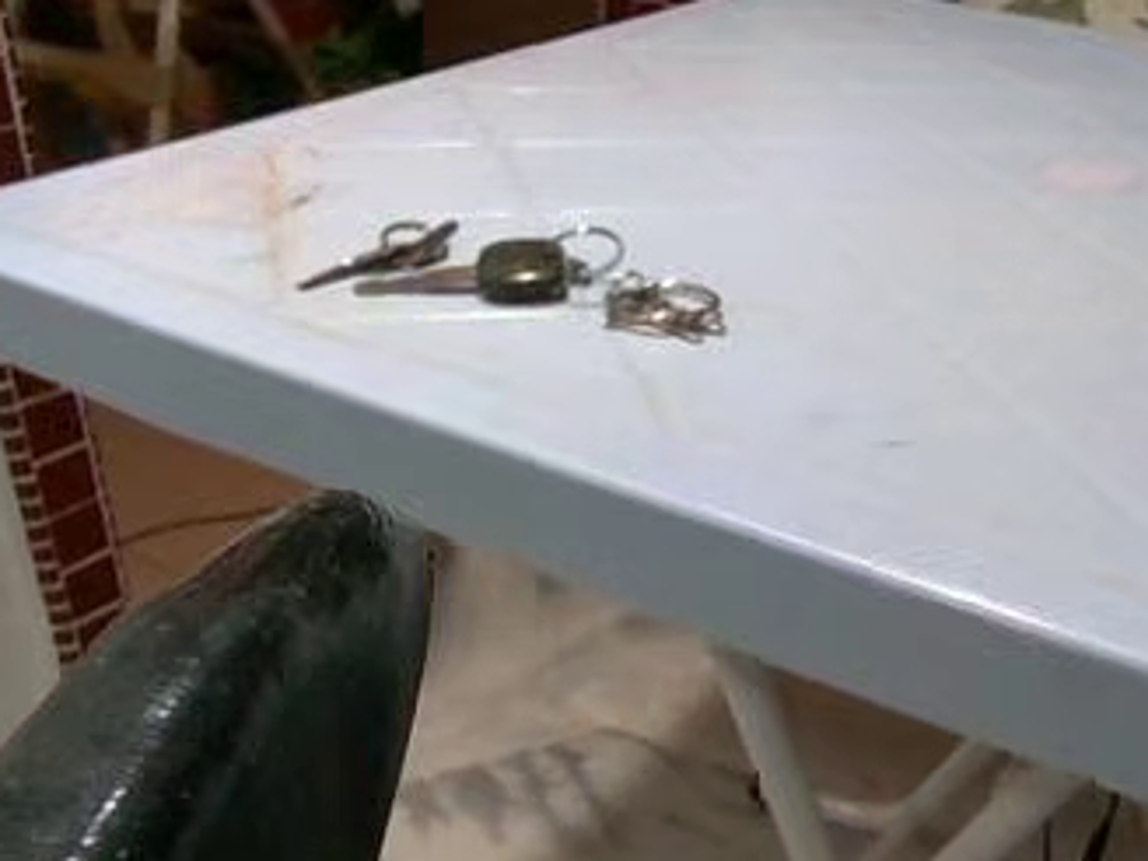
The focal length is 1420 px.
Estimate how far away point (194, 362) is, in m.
0.467
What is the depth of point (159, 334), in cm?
47.3
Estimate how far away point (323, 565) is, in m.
0.084
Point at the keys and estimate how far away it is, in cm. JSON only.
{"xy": [502, 267], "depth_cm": 50.8}
